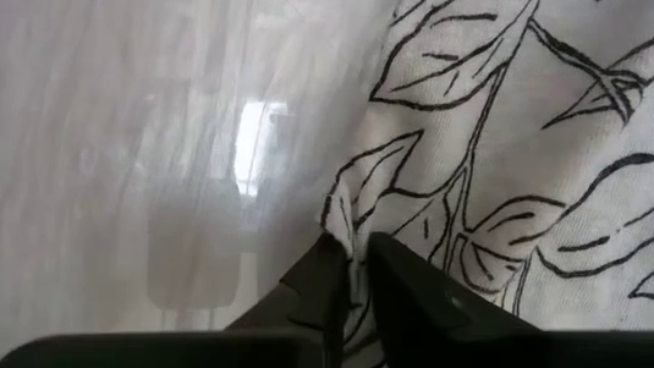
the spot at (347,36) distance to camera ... 11 cm
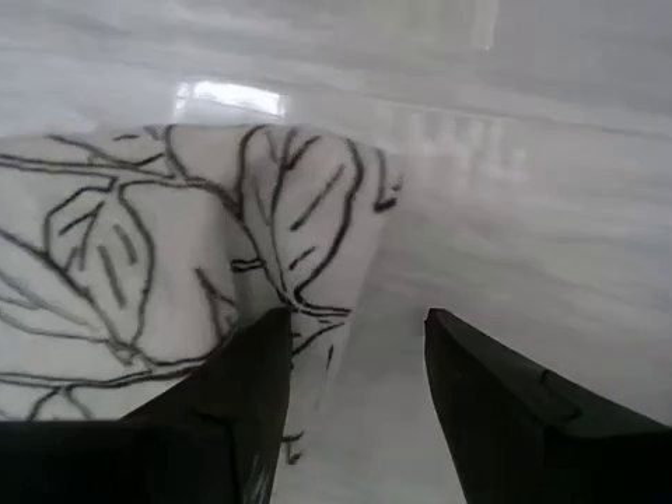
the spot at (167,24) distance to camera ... 10 cm
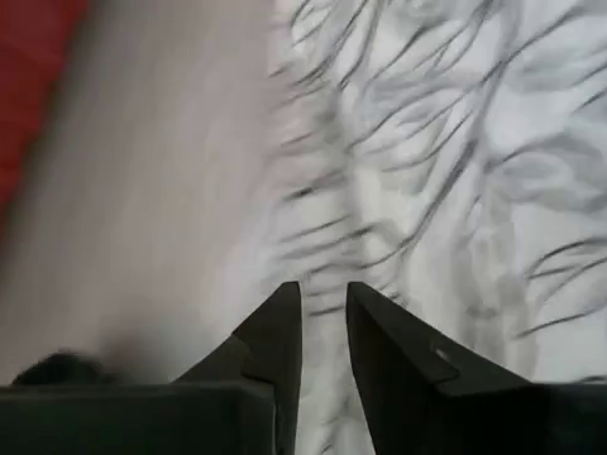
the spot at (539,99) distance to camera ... 16 cm
